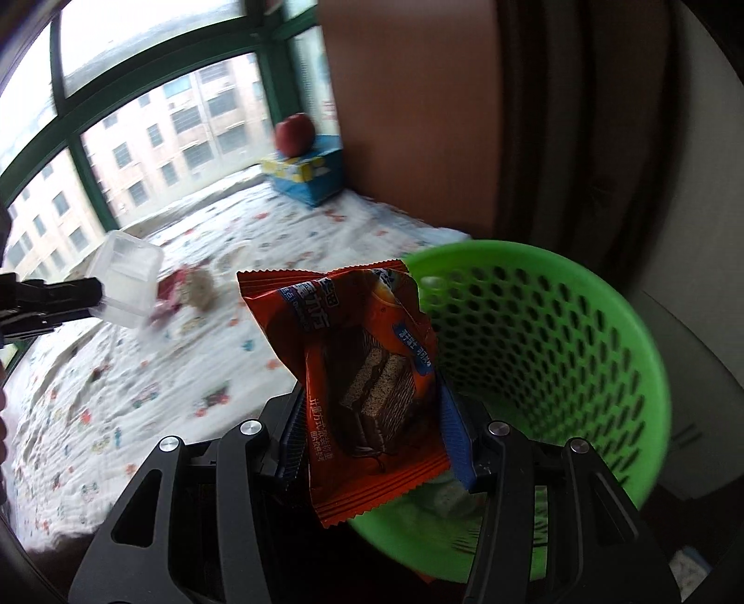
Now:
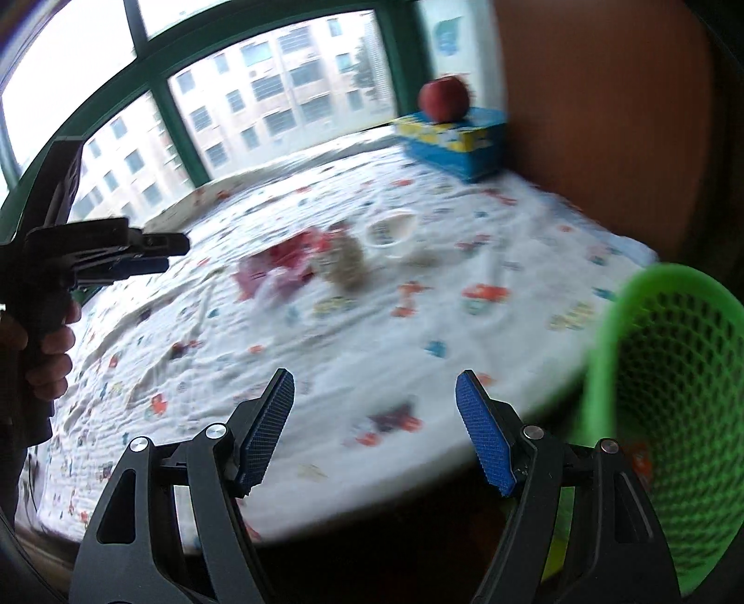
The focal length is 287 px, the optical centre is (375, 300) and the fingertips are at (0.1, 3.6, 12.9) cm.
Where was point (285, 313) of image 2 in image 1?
[163, 334]
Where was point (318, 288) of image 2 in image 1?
[185, 313]
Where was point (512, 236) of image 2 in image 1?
[330, 248]
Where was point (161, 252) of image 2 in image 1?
[68, 306]
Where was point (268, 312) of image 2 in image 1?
[153, 336]
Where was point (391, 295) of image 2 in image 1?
[229, 311]
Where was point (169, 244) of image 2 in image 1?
[75, 296]
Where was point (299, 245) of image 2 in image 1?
[173, 281]
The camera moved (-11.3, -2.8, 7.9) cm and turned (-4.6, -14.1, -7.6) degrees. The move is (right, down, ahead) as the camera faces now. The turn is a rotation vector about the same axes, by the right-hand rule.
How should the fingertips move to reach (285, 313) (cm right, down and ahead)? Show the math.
Same point in image 1: (163, 334)
Lens distortion: too large to triangulate
Depth ≈ 30.1 cm
Right of the camera ≈ -9.7 cm
Down from the camera ≈ 1.4 cm
From the fingertips = (right, down, depth) − fingertips = (-9.7, 1.4, 30.1) − (0.1, 3.6, 12.9) = (-9.8, -2.2, 17.2) cm
Between the fingers? no
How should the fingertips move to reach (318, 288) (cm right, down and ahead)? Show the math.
Same point in image 1: (185, 313)
Lens distortion: too large to triangulate
Depth ≈ 31.5 cm
Right of the camera = (x − centre x) × depth / focal length = (318 − 375) × 31.5 / 287 = -6.3 cm
Down from the camera = (y − centre y) × depth / focal length = (288 − 300) × 31.5 / 287 = -1.3 cm
From the fingertips = (right, down, depth) − fingertips = (-6.3, -1.3, 31.5) − (0.1, 3.6, 12.9) = (-6.4, -4.9, 18.6) cm
Between the fingers? no
